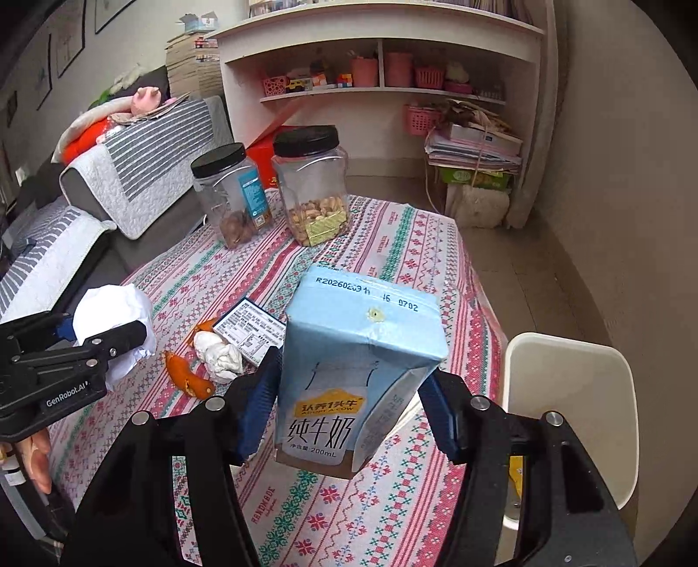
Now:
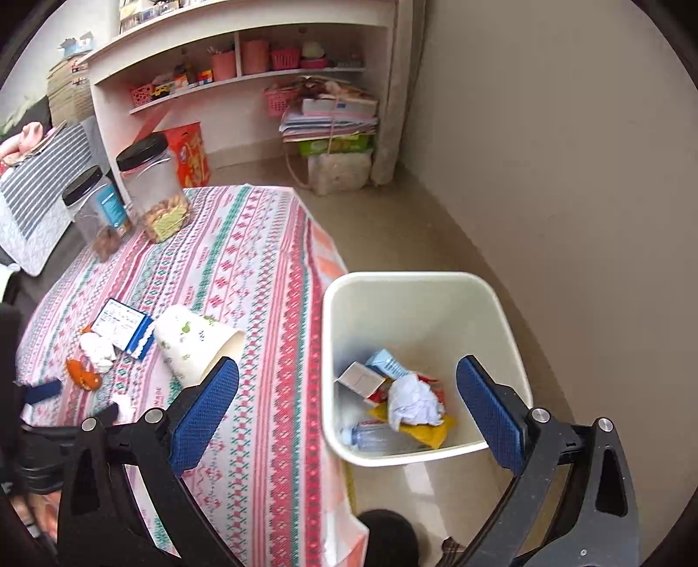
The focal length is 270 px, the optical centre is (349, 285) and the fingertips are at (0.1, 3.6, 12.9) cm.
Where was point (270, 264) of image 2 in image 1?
[450, 305]
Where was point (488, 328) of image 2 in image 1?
[619, 408]
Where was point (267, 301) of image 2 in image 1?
[448, 348]
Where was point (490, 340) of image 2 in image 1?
[618, 419]
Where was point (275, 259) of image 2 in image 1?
[455, 301]
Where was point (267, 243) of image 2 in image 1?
[446, 280]
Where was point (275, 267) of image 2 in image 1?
[456, 310]
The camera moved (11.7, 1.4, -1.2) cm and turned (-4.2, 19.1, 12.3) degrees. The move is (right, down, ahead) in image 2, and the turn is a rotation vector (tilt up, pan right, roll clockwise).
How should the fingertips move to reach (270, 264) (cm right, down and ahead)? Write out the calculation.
In image 1: (450, 305)
Lens distortion: too large to triangulate
Estimated depth ≈ 33.5 cm
Right of the camera ≈ -10.1 cm
Down from the camera ≈ -2.7 cm
Offset = (right, down, depth) - fingertips = (-10.1, -2.7, 33.5) - (0.1, 3.6, 12.9) = (-10.2, -6.3, 20.6) cm
If I closed now, would that point be between the fingertips? no
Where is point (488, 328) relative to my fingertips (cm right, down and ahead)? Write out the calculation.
In image 1: (619, 408)
Lens distortion: too large to triangulate
Estimated depth ≈ 31.3 cm
Right of the camera ≈ 18.1 cm
Down from the camera ≈ 5.7 cm
Offset = (right, down, depth) - fingertips = (18.1, 5.7, 31.3) - (0.1, 3.6, 12.9) = (18.0, 2.1, 18.4) cm
If I closed now, would that point be between the fingertips? no
